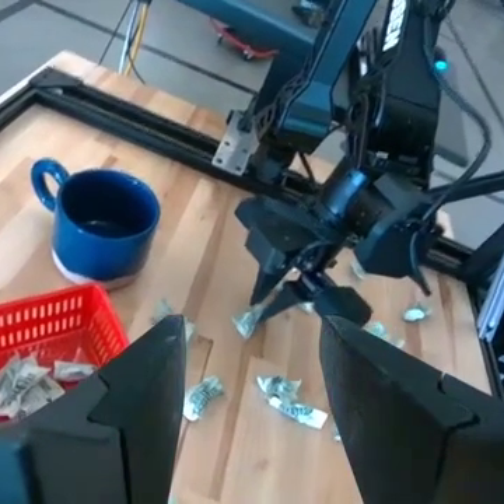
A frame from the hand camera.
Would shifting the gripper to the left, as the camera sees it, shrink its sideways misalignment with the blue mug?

Yes.

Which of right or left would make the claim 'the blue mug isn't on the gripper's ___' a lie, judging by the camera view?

Left.

